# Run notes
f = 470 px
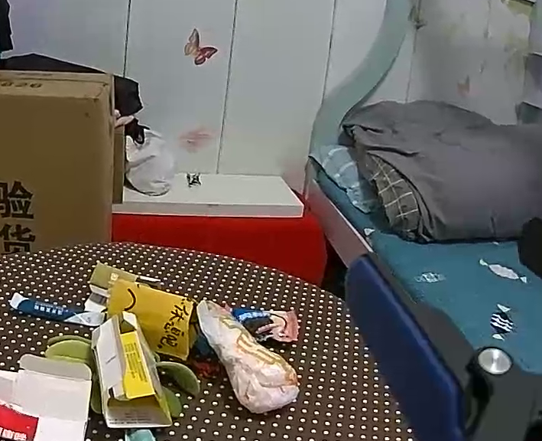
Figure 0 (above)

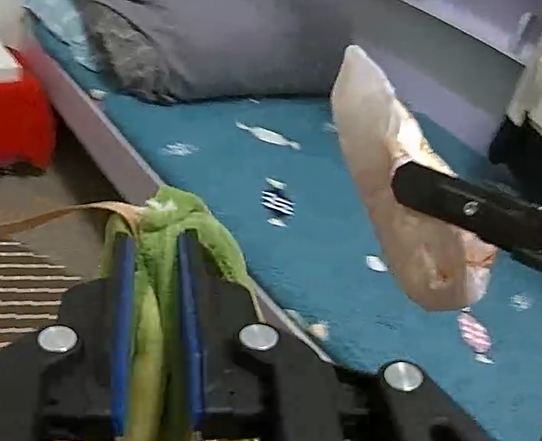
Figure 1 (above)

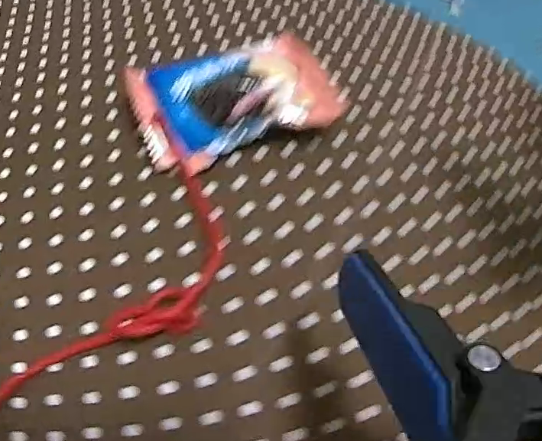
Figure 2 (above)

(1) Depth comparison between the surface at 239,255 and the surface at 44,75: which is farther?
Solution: surface at 44,75
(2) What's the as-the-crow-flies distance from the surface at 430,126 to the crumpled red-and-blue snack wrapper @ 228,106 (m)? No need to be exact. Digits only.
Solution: 0.10
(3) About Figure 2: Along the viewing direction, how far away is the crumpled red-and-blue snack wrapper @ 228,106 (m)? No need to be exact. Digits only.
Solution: 0.18
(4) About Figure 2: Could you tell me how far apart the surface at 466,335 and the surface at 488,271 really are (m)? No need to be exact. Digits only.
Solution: 0.03
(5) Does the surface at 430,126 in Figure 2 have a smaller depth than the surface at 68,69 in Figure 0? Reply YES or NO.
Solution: YES
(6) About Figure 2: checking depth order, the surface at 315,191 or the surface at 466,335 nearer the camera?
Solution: surface at 466,335
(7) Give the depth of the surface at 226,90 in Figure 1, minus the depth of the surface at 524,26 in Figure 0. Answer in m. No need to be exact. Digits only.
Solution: -0.69
